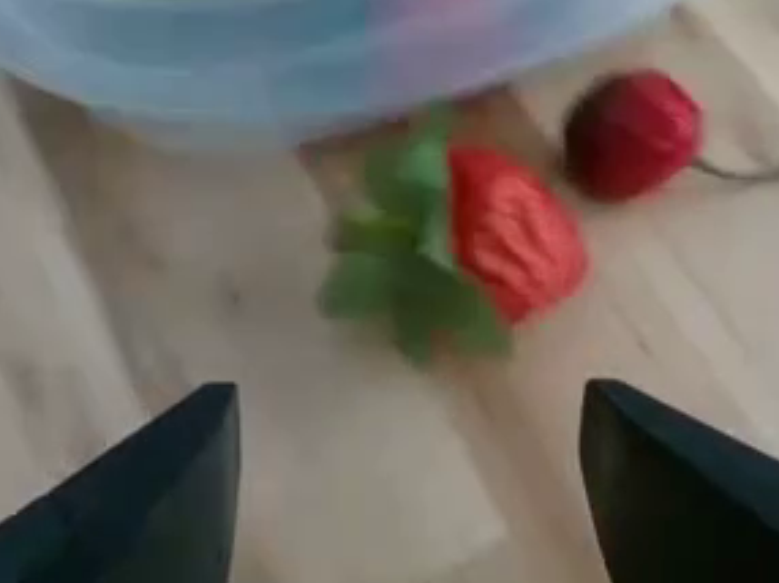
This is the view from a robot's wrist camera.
Asked to hand over the left-hand one of the two as seen in the picture, which would you give, the loose strawberry at pixel <486, 238> or the small red cherry at pixel <636, 132>?
(A) the small red cherry
(B) the loose strawberry
B
Would it be a mistake to describe the loose strawberry at pixel <486, 238> as being to the right of the small red cherry at pixel <636, 132> in this photo?
(A) no
(B) yes
B
In standard image coordinates, where y grows downward, which of the small red cherry at pixel <636, 132> or the loose strawberry at pixel <486, 238> has the larger y value?
(A) the loose strawberry
(B) the small red cherry
A
